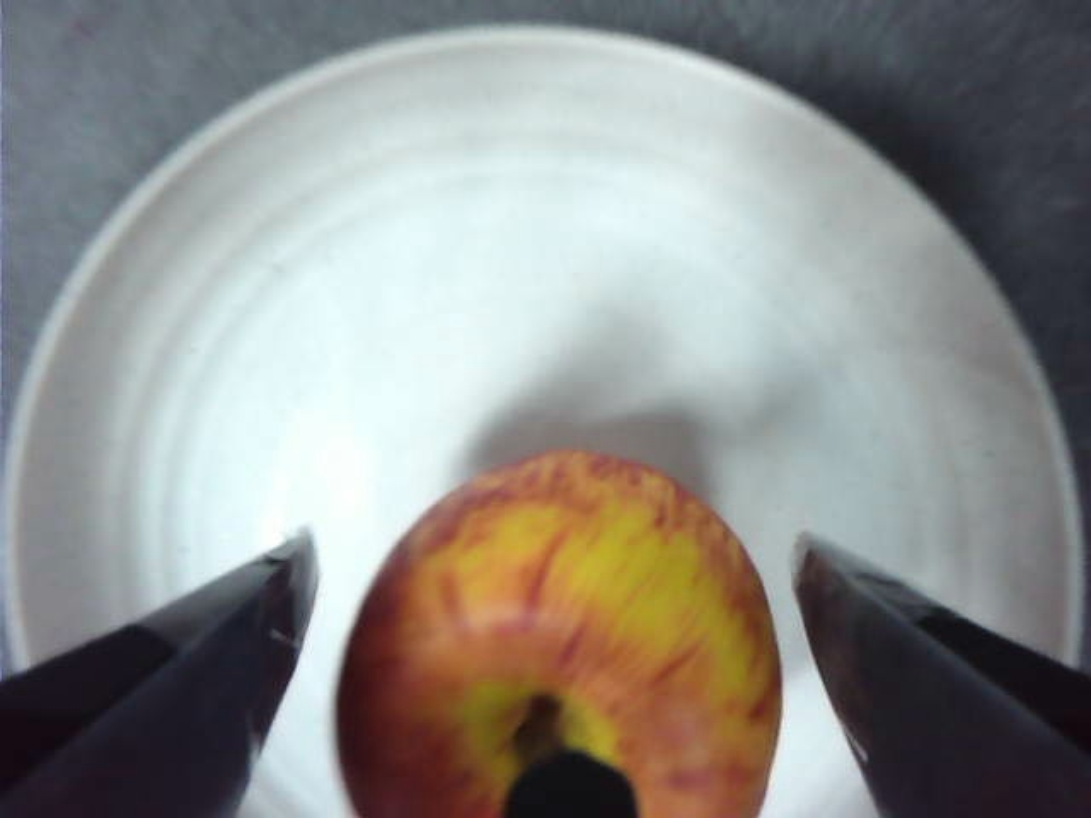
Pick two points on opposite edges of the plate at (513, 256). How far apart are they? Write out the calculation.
True size ≈ 19.4 cm
Edges: (16, 422), (1057, 422)
Apparent size = 1057 - 16 = 1041 px
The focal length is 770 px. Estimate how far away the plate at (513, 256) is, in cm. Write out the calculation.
Distance from the camera = focal length * true size / apparent size = 770 * 19.4 / 1041 = 14.3 cm
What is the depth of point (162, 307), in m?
0.154
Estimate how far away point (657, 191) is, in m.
0.144
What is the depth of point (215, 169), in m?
0.142
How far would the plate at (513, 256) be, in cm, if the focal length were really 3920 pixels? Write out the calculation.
Distance from the camera = focal length * true size / apparent size = 3920 * 19.4 / 1041 = 73.1 cm
